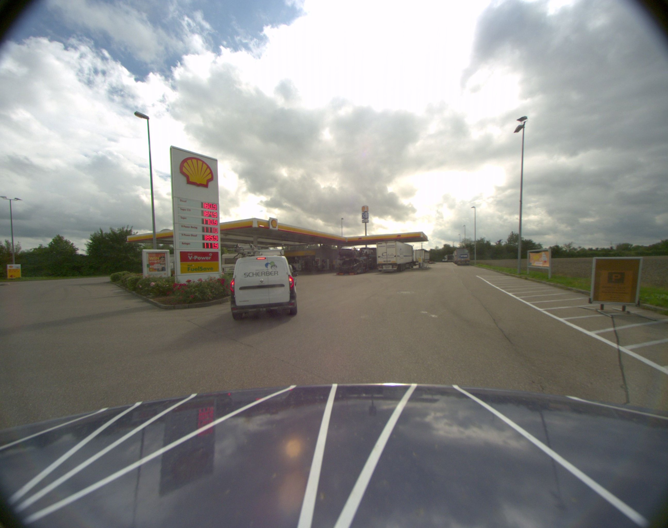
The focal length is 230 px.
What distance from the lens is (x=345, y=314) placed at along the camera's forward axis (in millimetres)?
7239

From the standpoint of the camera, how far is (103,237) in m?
45.6

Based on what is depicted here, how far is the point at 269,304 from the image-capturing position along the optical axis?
20.5ft

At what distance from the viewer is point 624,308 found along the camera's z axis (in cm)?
610

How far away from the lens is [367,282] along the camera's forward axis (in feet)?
56.5

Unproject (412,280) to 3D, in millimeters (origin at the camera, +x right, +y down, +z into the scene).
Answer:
(5853, 1053, 17876)

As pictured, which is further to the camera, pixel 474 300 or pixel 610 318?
pixel 474 300

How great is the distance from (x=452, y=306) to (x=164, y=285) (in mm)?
13550

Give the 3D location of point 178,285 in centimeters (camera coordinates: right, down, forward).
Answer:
(-709, 84, 1062)

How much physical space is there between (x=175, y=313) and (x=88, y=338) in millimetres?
3050

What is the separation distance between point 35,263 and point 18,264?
18.6 feet

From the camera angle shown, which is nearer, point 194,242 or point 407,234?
point 194,242

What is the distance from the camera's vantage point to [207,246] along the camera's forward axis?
11.8m

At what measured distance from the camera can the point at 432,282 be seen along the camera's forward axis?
15657 millimetres

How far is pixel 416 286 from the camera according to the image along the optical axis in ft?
46.5

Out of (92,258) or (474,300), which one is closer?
(474,300)

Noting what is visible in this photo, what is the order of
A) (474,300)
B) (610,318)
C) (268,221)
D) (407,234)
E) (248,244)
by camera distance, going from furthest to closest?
(248,244)
(407,234)
(268,221)
(474,300)
(610,318)

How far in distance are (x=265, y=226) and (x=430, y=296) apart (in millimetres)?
17437

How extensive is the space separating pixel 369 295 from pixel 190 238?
902cm

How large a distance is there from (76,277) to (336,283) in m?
48.2

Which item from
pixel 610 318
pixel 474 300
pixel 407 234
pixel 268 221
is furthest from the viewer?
pixel 407 234

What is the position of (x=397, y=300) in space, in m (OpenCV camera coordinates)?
(2.52, 1.38, 9.58)

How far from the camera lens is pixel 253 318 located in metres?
7.50
